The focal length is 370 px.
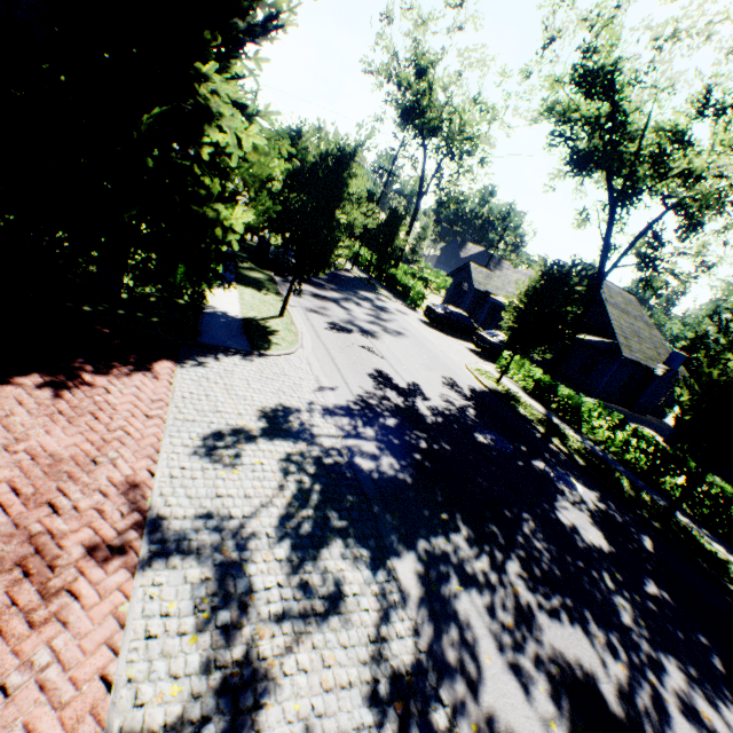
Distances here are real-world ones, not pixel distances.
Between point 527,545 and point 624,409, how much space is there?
2568 centimetres

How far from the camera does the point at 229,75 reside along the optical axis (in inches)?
303

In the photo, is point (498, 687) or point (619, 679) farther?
point (619, 679)

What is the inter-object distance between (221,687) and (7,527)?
2.65 metres

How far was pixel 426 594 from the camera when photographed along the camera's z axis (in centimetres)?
511

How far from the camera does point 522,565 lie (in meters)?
6.54

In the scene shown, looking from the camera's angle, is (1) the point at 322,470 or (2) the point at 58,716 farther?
(1) the point at 322,470

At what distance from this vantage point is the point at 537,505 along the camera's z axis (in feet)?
28.7

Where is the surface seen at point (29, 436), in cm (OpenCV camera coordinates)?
(-428, 89, 465)

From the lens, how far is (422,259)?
66.3 m

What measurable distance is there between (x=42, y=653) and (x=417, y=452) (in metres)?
6.81

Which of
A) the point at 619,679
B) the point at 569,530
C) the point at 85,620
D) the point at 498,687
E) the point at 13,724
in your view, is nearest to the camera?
the point at 13,724

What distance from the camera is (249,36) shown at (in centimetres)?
784

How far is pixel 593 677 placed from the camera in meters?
5.02

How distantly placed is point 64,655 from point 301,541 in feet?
8.34

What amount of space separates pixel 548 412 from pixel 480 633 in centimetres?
1365

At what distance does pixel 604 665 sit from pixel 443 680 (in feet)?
9.40

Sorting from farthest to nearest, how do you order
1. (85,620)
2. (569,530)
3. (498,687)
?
1. (569,530)
2. (498,687)
3. (85,620)

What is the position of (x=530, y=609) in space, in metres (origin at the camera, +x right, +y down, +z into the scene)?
(2.54, 3.76, 5.66)

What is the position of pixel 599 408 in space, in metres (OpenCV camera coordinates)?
(10.48, 1.88, 16.48)

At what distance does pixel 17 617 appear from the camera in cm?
314

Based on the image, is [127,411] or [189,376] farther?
[189,376]

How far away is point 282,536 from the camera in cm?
497
